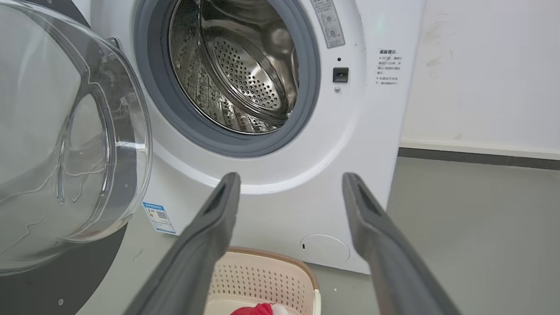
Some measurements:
> Give the depth of pixel (133, 257) relative to the camera. Answer in a sentence.
The depth is 28.7 inches.
> Depth of pixel (337, 134) from the viewer? Answer in a sentence.
It's 17.3 inches away.
> Please estimate how far pixel (337, 134) lies from pixel (552, 204). Tell me briefly.
32.5 inches or so.
> Find which of pixel (174, 68) and pixel (552, 204) lies farther from the camera. Answer in a sentence.
Pixel (552, 204) is farther.
> I need to know: is pixel (153, 48) over 40 inches from the camera?
nope
> I want to know how far pixel (164, 206) is from the camera. Tell me briefly.
26.6 inches, roughly.
> So how far is pixel (167, 170) from pixel (164, 206)? Tell me briefly.
Somewhere around 5.2 inches.
> Along the viewing direction, how far away is pixel (167, 170)? Tell me briefly.
Roughly 23.5 inches from the viewpoint.
